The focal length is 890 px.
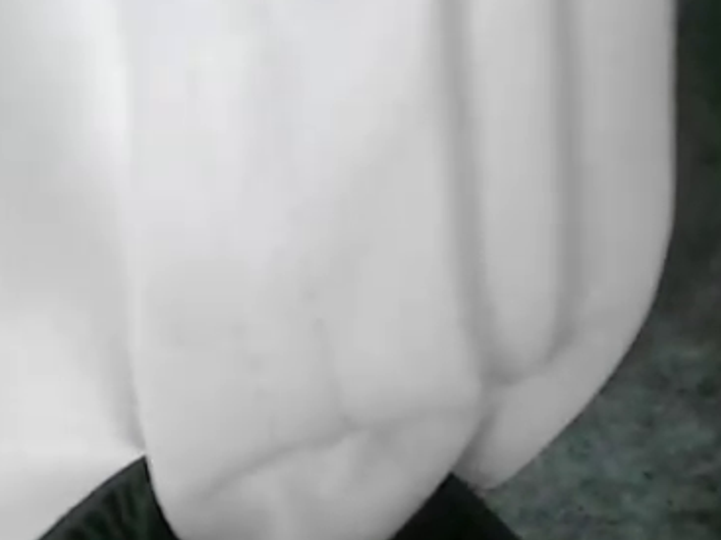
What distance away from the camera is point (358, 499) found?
11.7cm

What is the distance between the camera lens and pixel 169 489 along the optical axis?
119 millimetres

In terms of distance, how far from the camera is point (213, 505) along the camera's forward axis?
0.119m

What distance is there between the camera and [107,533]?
0.104 meters

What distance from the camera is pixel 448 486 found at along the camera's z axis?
118 mm

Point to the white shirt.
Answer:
[303,271]
